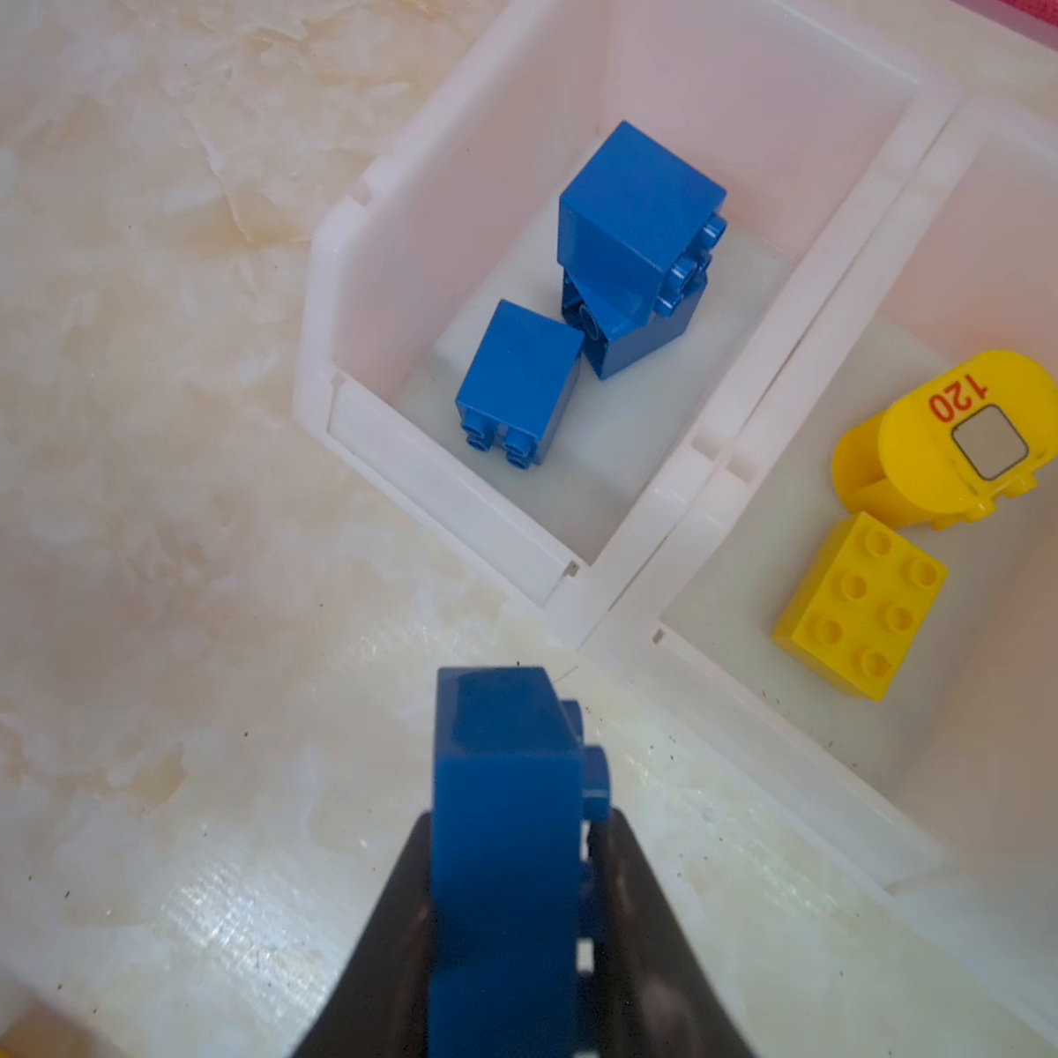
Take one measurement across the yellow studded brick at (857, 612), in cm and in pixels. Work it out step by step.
True span ≈ 5.0 cm
Edges: (821, 676), (902, 537)
Span in the image = sqrt((902 - 821)^2 + (676 - 537)^2) = 161 px
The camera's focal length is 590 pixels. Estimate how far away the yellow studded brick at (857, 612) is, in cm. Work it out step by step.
Distance = focal length * true span / span in the image = 590 * 5.0 / 161 = 18.3 cm
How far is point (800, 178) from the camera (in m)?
0.206
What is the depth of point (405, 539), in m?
0.223
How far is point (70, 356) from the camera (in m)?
0.243
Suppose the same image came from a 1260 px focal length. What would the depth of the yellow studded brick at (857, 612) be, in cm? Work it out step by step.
Distance = focal length * true span / span in the image = 1260 * 5.0 / 161 = 39.1 cm
